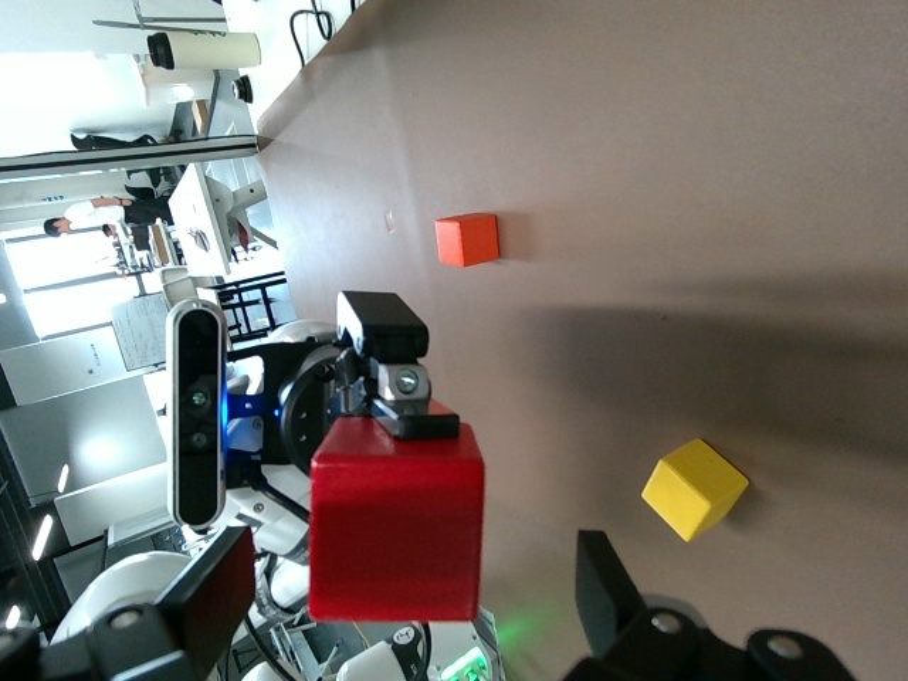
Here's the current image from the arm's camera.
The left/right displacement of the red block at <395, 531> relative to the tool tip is 0.9 cm left.
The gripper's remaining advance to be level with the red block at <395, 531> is 1.3 cm.
